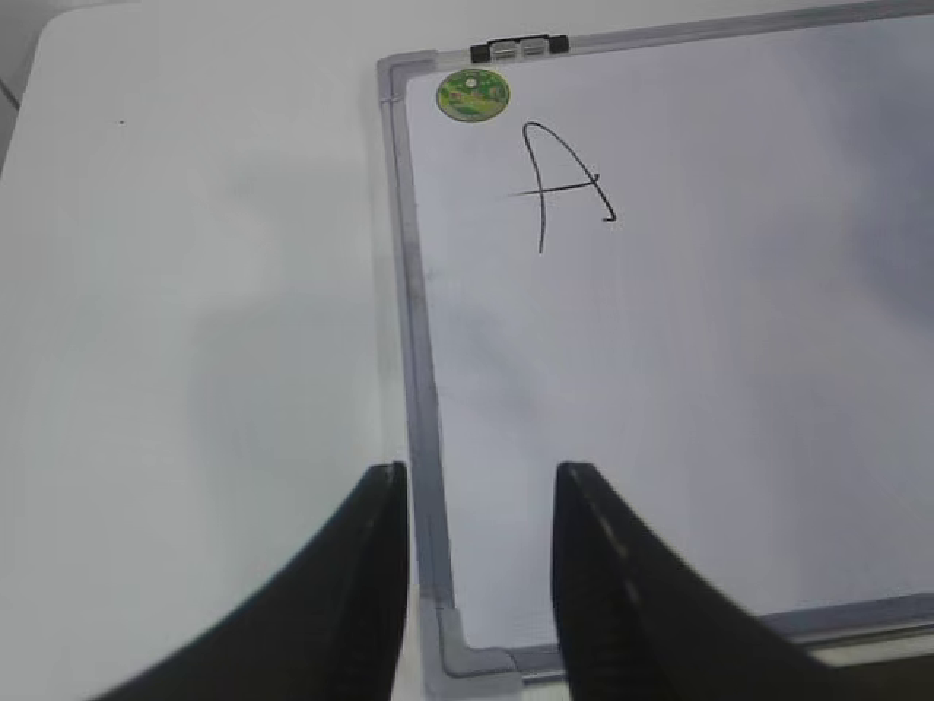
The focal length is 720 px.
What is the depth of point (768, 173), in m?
0.51
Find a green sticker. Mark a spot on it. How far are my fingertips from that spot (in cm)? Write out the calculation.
Where the fingertips would meet: at (483, 538), depth: about 12.0 cm
Green sticker: at (475, 95), depth: about 55.4 cm
Forward = object depth - fingertip depth = 55.4 - 12.0 = 43.4 cm
Right of the fingertips: about 0.3 cm
Down from the fingertips: about -21.3 cm
Distance = sqrt(forward^2 + right^2 + down^2) = sqrt(43.4^2 + 0.3^2 + (-21.3)^2) = 48.3 cm
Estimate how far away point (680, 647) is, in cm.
6.9
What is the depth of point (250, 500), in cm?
40.8
